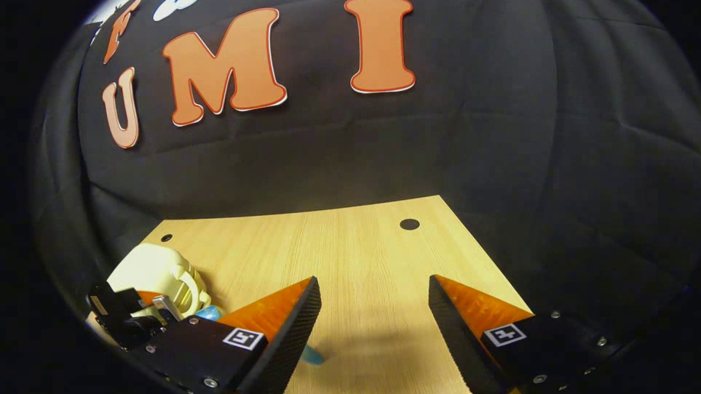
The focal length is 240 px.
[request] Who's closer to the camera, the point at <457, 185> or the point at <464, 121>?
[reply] point at <464, 121>
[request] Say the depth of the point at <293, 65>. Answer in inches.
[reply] 18.1
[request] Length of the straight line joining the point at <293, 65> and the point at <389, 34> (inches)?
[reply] 9.6
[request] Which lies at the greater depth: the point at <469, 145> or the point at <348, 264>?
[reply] point at <469, 145>
